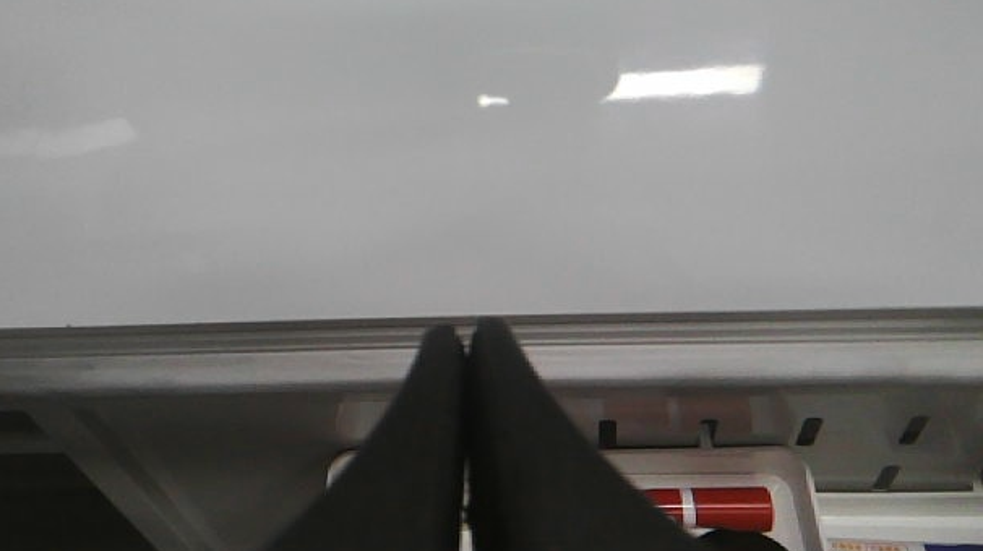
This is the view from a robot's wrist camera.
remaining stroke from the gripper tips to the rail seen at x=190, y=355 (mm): 96
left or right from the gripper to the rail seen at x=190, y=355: left
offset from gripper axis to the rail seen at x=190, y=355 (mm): 79 to the left, 59 down
